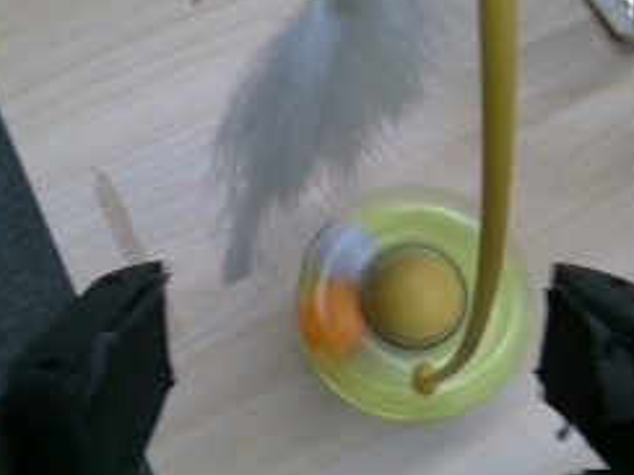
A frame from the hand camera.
### the depth at the small orange ball at 331,310?
A: 0.042 meters
B: 0.202 meters
C: 0.092 meters
B

### How wide must the gripper open to fit around the small orange ball at 331,310?
A: 0.023 meters
B: 0.036 meters
A

